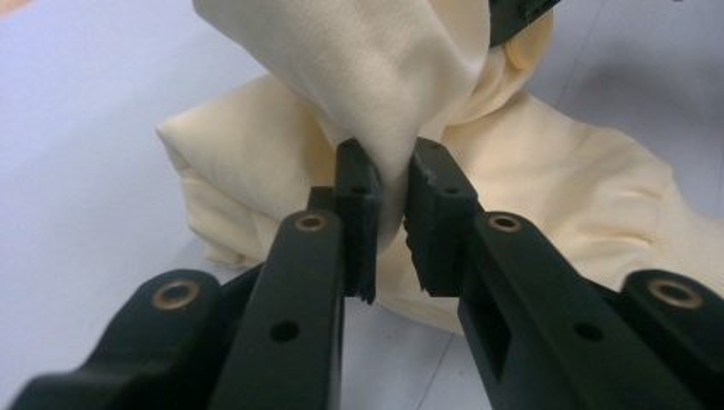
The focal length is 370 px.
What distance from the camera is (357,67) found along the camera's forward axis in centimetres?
8.9

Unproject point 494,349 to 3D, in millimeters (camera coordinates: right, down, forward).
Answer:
(24, 26, 67)

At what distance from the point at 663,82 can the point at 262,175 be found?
0.266m

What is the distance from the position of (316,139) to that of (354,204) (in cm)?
4.8

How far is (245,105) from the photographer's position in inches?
4.98

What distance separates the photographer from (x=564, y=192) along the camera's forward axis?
16.8 centimetres

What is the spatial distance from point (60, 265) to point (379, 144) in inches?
5.66

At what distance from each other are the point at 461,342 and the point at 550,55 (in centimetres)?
19.8

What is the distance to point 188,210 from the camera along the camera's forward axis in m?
0.140

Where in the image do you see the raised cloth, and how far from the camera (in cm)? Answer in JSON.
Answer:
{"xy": [390, 69], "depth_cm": 9.4}

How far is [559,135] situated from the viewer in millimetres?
184

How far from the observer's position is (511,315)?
0.184ft

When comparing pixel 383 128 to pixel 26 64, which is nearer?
pixel 383 128

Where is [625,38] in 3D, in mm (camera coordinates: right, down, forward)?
(184, -116, 256)

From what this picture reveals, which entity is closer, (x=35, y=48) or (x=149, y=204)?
(x=149, y=204)

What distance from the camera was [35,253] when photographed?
15.1cm

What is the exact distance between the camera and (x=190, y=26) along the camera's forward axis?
0.227 meters

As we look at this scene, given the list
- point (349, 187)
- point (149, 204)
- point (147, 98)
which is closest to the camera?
point (349, 187)
